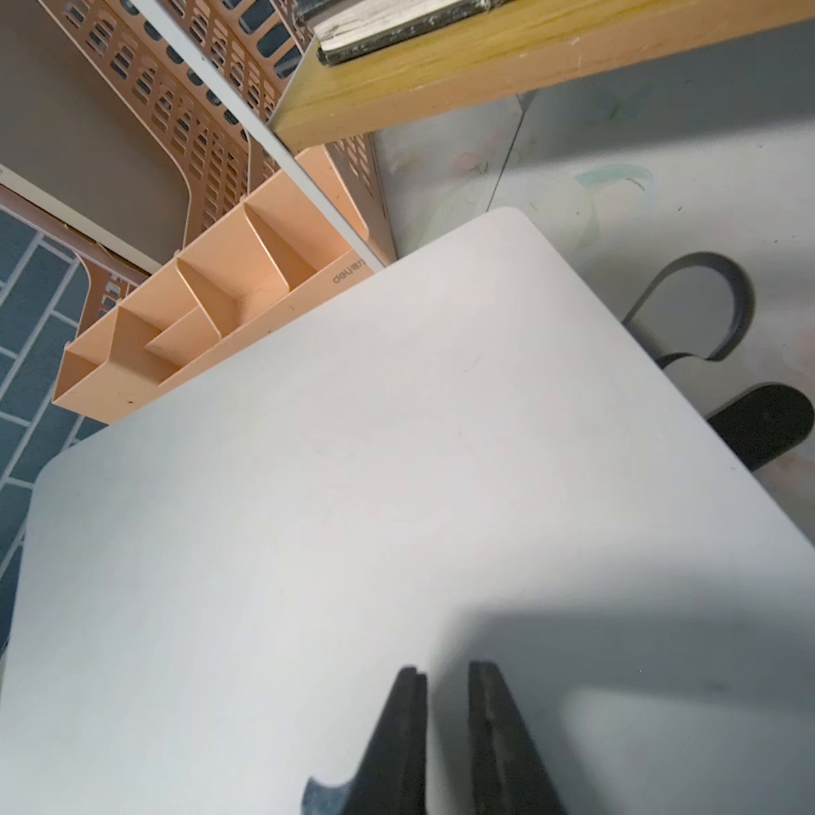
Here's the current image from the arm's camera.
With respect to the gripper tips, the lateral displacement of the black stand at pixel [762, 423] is 154 millimeters to the right.
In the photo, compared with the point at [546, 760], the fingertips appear higher.
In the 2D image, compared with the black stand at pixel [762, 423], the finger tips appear lower.
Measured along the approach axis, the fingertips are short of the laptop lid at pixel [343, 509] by 49 millimeters.
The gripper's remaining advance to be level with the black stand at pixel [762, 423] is 135 millimeters.
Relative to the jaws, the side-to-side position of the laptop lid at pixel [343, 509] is 29 millimeters to the left.
